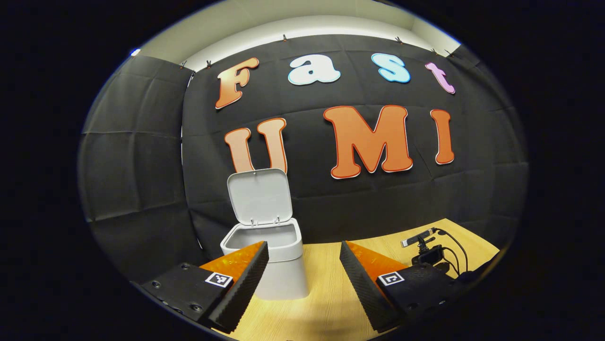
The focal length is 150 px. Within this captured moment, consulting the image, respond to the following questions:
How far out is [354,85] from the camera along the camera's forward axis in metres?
0.547

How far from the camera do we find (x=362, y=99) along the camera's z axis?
1.803 feet

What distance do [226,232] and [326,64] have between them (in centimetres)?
115.8

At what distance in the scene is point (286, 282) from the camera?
12.82 inches

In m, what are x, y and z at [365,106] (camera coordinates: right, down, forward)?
(0.265, -0.317, 0.545)

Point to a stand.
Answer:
(423, 246)

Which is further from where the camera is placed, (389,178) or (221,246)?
(389,178)

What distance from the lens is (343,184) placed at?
0.623 metres

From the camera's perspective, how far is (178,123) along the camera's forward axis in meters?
0.641

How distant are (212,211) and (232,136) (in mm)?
477

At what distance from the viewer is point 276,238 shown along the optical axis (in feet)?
1.734

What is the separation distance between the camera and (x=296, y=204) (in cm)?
67.7

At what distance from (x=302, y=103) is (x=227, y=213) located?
739 mm

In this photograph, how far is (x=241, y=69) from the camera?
64.6 cm

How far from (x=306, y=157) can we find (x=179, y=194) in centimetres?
72.3

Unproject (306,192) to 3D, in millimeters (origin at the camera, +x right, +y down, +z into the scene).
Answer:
(16, 95, 654)

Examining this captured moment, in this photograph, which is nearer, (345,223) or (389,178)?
(389,178)

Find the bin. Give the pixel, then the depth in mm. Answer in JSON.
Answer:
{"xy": [279, 270], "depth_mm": 318}
